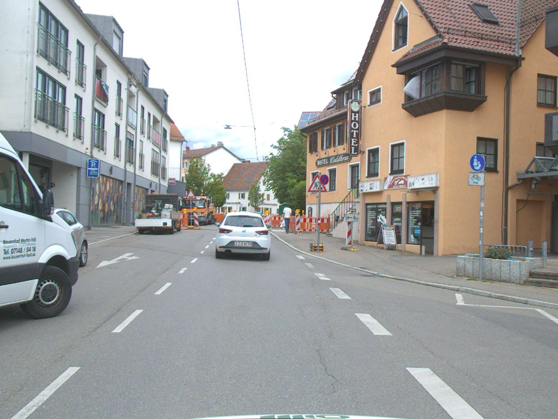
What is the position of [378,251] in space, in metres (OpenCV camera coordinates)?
(4.20, 1.67, 23.77)

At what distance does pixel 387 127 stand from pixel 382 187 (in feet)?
8.59

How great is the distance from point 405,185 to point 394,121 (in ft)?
9.59

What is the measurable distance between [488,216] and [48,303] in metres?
18.9

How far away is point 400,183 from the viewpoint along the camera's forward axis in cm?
2474

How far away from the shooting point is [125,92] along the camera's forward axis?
4052cm

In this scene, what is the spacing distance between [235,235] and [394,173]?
10744mm

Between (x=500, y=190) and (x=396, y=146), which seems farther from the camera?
(x=396, y=146)

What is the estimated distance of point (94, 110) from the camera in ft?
108

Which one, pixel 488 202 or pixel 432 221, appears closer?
pixel 488 202

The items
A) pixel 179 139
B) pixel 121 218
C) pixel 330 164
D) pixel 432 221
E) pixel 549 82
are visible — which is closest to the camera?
pixel 549 82

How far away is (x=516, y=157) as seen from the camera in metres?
22.9

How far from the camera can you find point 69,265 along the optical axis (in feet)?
26.6

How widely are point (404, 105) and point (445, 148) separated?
117 inches

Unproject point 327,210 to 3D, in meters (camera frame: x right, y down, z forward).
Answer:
(3.29, 0.07, 38.53)

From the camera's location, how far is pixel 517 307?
405 inches

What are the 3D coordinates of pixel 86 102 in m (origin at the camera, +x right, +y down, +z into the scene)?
(-10.81, -5.75, 31.58)

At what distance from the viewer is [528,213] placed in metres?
23.3

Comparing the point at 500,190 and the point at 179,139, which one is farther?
the point at 179,139

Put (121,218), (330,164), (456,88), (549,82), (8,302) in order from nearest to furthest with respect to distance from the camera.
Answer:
1. (8,302)
2. (456,88)
3. (549,82)
4. (330,164)
5. (121,218)

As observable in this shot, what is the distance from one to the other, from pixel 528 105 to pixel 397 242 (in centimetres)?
864

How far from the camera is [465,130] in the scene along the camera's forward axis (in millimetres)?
22235

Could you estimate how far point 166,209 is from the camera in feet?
108
